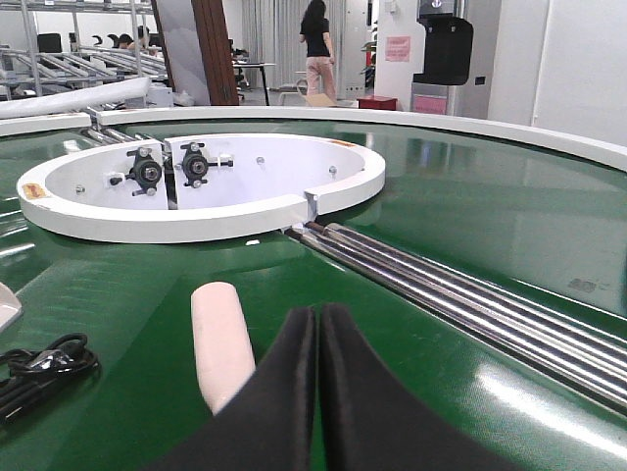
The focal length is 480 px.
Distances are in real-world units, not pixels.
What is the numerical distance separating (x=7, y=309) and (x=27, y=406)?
0.163 meters

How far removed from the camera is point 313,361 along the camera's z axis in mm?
100

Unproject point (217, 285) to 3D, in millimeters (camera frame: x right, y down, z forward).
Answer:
(-82, 56, 409)

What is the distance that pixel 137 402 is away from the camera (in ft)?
1.185

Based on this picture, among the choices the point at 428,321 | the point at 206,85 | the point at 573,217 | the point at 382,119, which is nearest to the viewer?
the point at 428,321

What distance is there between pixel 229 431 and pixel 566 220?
0.759 metres

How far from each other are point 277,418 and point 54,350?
0.373m

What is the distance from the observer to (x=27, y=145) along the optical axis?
1.218 m

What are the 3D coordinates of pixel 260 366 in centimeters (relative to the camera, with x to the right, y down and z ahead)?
(-1.0, 2.9, 9.5)

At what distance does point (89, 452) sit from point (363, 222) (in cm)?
48.8

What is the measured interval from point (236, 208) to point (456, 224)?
318mm

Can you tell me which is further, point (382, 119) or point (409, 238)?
point (382, 119)

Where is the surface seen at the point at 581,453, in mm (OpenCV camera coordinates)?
(172, 151, 313)

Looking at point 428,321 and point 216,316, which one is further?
point 428,321

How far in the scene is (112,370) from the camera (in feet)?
1.303

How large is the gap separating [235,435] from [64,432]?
0.330m

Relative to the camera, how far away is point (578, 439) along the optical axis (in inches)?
12.79

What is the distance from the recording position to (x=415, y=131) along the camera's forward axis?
1.419m

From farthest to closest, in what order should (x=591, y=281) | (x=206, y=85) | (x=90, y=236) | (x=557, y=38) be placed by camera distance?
1. (x=557, y=38)
2. (x=206, y=85)
3. (x=90, y=236)
4. (x=591, y=281)

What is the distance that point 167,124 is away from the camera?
62.10 inches

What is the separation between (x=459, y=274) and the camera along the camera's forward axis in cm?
55.7

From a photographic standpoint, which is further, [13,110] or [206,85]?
[206,85]

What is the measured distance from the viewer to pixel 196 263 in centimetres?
58.0
